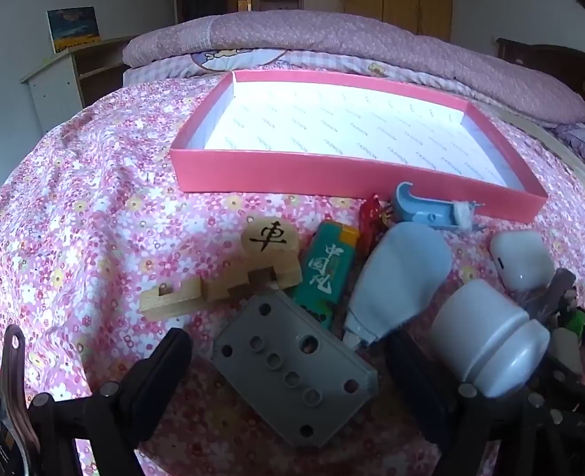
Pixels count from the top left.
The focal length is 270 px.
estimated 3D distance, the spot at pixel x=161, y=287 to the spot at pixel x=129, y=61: 88.9 centimetres
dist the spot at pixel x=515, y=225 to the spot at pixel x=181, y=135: 25.8 centimetres
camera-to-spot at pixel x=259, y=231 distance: 13.7 centimetres
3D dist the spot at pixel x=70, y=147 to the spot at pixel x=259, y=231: 27.6 centimetres
